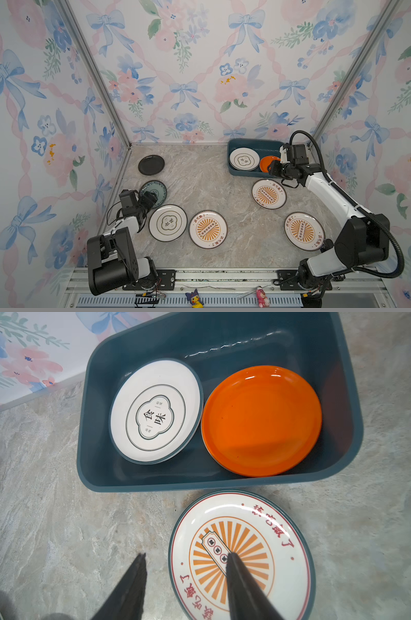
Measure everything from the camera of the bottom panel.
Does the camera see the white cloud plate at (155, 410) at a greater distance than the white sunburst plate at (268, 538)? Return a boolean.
true
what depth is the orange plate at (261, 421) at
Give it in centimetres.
Depth: 25.8 centimetres.
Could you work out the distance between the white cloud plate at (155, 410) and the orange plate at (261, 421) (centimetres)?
They're about 17.2 centimetres apart.
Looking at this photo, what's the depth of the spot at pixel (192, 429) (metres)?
Maybe 0.261 metres.
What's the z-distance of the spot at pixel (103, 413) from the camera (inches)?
Maybe 11.6 inches.
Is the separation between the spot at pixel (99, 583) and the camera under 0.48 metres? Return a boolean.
true
